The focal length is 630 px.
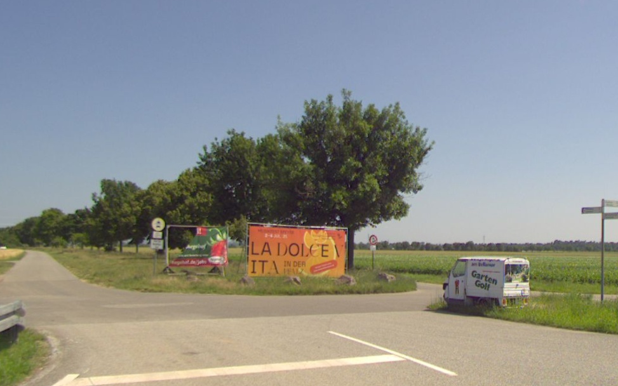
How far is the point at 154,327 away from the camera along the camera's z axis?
12682mm

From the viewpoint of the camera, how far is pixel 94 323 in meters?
13.7

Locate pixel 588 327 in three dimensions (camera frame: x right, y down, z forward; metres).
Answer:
(6.00, 2.77, 12.79)

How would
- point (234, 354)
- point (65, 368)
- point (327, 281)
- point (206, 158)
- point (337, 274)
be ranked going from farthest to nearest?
point (206, 158)
point (337, 274)
point (327, 281)
point (234, 354)
point (65, 368)

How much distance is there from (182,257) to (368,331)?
21787 mm

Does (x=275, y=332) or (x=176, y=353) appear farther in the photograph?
(x=275, y=332)

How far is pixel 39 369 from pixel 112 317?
7206 mm

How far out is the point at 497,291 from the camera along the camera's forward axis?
15906 mm

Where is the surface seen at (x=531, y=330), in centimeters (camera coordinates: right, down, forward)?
(460, 272, 1244)

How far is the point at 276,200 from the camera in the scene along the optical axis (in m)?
40.5

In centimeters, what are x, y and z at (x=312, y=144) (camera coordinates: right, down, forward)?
(33, -294, 4029)

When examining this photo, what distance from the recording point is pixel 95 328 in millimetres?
12581

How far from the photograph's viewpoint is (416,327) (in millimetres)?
12793

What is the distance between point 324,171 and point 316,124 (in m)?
3.04

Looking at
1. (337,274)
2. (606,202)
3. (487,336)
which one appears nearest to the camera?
(487,336)

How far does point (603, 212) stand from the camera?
1919 centimetres

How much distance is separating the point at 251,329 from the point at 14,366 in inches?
195

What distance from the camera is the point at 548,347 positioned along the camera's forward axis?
9848 millimetres

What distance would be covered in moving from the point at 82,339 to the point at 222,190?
51986 mm

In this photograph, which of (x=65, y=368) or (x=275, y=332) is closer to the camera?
(x=65, y=368)

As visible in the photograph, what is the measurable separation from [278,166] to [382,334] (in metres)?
27.0

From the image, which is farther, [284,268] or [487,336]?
[284,268]

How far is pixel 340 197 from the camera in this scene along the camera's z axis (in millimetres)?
37356
